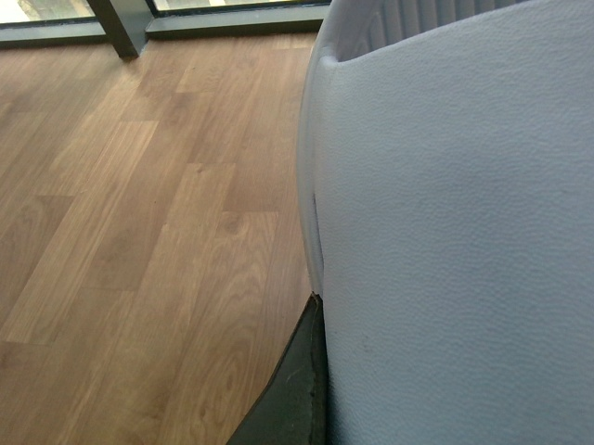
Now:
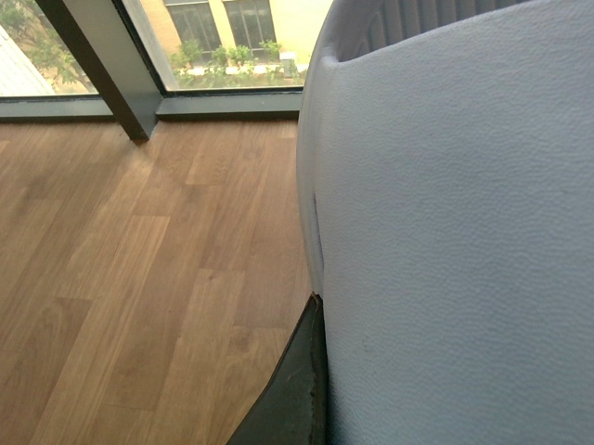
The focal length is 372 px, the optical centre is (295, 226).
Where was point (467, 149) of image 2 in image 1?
moved
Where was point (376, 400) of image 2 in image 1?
on the gripper
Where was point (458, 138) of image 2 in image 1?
moved
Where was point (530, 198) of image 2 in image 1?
moved
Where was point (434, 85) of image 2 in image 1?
moved
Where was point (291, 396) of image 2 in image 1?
on the gripper
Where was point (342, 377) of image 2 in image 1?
on the gripper
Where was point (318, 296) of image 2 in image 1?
on the gripper
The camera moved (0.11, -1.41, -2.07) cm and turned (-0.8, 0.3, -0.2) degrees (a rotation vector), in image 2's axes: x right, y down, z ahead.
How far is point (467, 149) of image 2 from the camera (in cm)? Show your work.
Same point in image 1: it moved, so can't triangulate
Depth ≈ 6.0 cm
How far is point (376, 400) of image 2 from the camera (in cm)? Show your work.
Same point in image 1: it moves with the camera, so can't triangulate
Depth ≈ 6.3 cm
